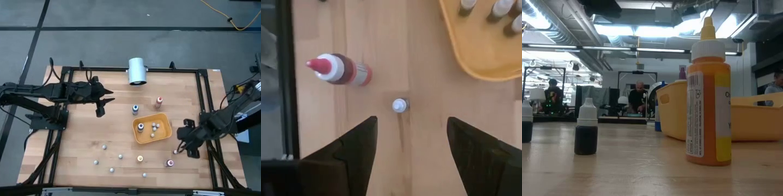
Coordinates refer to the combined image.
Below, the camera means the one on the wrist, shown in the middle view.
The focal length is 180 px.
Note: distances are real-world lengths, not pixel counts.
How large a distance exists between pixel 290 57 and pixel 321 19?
3.16 inches

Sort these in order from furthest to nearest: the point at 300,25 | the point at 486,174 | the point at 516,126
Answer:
the point at 300,25 > the point at 516,126 > the point at 486,174

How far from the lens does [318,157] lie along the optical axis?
60 millimetres

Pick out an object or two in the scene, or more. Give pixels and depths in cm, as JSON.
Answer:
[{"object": "red-tipped bottle", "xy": [341, 69], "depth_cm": 18.6}, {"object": "tiny white-capped bottle", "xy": [400, 105], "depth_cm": 22.3}]

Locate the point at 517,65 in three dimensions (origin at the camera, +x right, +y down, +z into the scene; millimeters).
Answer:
(157, -41, 213)

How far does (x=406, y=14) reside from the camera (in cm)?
25.3

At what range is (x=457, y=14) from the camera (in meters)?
0.234

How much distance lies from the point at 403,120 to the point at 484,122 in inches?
4.39

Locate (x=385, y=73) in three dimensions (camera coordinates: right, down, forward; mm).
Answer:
(-9, -37, 263)

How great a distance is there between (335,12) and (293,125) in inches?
7.69

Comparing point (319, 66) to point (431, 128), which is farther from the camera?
point (431, 128)

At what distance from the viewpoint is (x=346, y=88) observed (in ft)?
0.913

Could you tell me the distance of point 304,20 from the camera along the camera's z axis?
29.0 centimetres

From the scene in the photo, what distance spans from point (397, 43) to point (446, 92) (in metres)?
0.099

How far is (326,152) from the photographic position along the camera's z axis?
0.064 metres

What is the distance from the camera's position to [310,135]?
0.974 ft

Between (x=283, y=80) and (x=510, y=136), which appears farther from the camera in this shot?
(x=283, y=80)

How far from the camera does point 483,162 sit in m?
0.070
